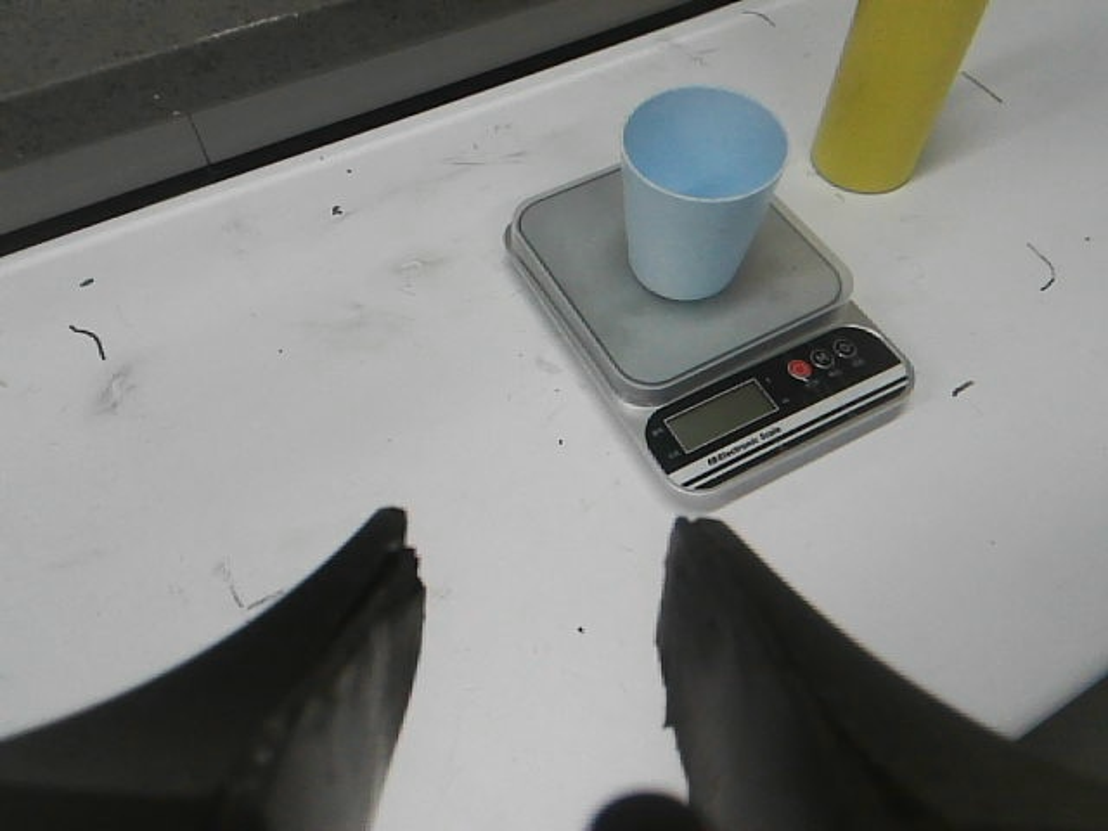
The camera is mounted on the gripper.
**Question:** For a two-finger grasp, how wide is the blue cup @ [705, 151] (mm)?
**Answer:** Just about 65 mm.

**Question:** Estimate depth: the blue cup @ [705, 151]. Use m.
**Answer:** Roughly 0.423 m.

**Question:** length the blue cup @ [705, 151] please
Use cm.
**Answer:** I'd guess 9.9 cm.

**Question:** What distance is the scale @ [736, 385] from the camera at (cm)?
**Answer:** I'd estimate 42.5 cm.

